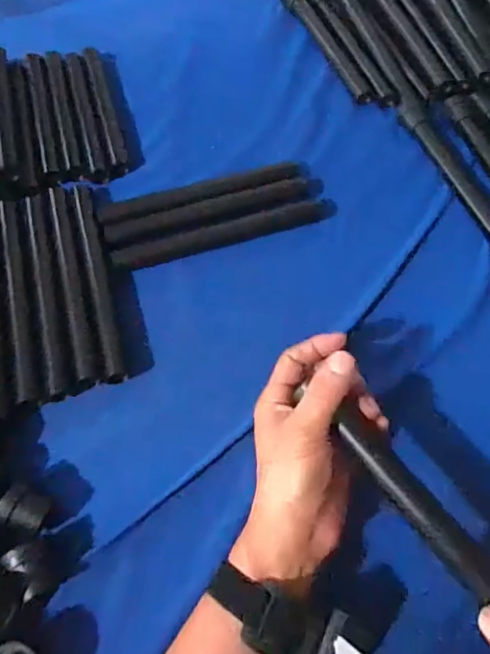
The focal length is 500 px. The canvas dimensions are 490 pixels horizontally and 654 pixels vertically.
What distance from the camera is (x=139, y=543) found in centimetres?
41.2

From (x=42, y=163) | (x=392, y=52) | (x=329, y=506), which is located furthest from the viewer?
(x=392, y=52)

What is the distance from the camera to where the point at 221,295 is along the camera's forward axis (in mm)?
512

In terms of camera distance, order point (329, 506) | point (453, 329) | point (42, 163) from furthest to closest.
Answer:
point (42, 163)
point (453, 329)
point (329, 506)

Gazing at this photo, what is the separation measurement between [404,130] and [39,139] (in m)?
0.440

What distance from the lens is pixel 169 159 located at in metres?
0.573

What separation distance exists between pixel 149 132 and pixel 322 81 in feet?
0.791

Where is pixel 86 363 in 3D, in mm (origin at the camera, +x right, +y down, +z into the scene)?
(-140, 27, 454)

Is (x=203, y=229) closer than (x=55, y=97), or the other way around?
(x=203, y=229)

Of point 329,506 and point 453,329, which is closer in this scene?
point 329,506

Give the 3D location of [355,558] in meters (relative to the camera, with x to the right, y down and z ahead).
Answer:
(0.080, 0.163, 0.405)

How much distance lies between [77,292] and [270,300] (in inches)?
7.51

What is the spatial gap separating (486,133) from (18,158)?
0.551m

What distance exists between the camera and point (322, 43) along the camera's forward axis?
25.20 inches

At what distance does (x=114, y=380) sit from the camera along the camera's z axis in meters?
0.451

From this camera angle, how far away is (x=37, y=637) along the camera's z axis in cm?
37.4

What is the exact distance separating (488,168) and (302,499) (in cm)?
43.7

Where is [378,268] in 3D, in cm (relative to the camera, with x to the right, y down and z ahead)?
(13.7, -6.6, 51.4)

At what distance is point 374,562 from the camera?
0.405 metres

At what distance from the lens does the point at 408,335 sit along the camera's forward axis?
0.483 meters

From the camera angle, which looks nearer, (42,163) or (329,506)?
(329,506)

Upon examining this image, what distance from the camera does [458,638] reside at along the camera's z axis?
1.265 ft

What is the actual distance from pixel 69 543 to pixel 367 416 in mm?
237
